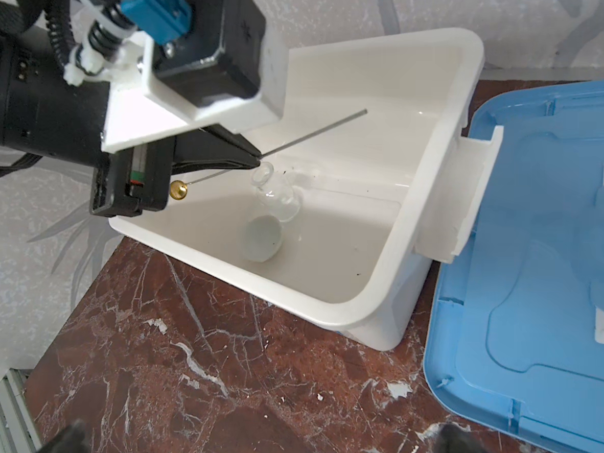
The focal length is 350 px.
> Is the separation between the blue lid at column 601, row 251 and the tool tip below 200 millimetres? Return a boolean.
false
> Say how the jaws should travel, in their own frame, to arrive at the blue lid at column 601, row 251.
right by 298 millimetres, then down by 52 millimetres, then forward by 195 millimetres
